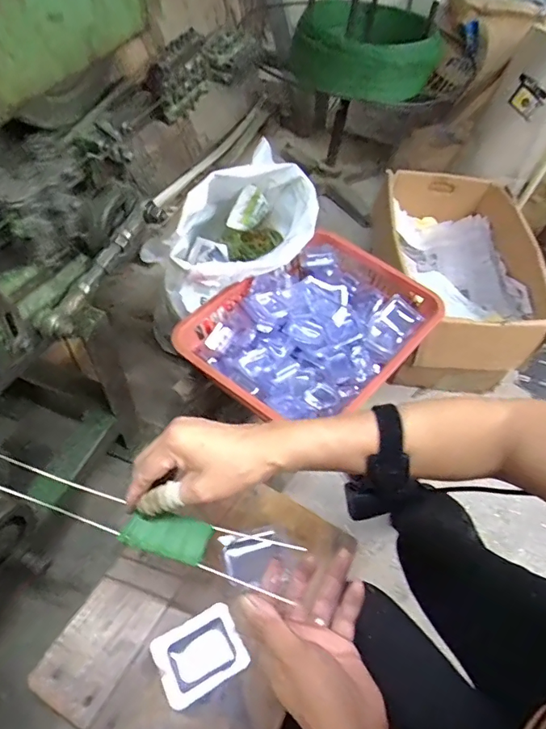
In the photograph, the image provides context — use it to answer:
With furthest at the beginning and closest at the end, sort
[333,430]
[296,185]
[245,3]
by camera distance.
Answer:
[245,3], [296,185], [333,430]

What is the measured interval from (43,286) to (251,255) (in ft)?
2.126

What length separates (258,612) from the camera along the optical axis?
0.340 meters

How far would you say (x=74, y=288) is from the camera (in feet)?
2.101

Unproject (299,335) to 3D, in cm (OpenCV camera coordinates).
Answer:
(5.8, -6.3, 99.9)

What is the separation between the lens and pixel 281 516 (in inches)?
23.38

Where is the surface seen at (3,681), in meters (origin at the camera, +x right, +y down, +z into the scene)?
(-0.481, 0.566, 0.813)

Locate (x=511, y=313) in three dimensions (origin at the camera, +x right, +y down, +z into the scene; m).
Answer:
(0.687, -0.145, 1.310)

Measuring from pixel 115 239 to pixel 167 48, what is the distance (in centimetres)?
33.1

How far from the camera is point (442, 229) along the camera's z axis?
5.483ft

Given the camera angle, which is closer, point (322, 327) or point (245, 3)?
point (322, 327)

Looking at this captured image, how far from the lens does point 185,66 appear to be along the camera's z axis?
0.771 metres

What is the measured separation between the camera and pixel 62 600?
899 millimetres

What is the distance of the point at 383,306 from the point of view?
1047 mm

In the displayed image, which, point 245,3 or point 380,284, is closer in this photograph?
point 380,284

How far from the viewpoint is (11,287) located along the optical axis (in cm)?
58.7

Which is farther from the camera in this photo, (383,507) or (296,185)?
(296,185)

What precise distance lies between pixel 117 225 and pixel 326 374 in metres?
0.526

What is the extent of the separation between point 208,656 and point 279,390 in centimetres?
53.3

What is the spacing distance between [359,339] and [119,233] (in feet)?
1.825

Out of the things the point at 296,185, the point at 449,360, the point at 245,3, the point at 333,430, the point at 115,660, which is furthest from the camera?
the point at 245,3

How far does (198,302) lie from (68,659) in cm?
62.7

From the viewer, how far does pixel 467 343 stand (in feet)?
3.717
